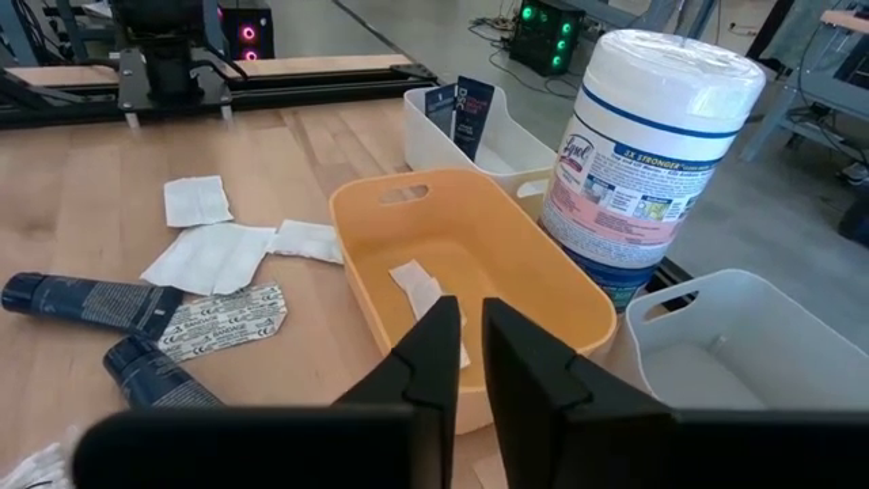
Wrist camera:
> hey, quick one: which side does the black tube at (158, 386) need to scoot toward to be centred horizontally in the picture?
right
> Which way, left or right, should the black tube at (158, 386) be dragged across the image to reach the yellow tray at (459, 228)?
right
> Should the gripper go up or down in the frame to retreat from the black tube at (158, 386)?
up
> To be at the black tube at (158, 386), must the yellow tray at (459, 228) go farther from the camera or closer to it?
closer
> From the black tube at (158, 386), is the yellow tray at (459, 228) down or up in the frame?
up
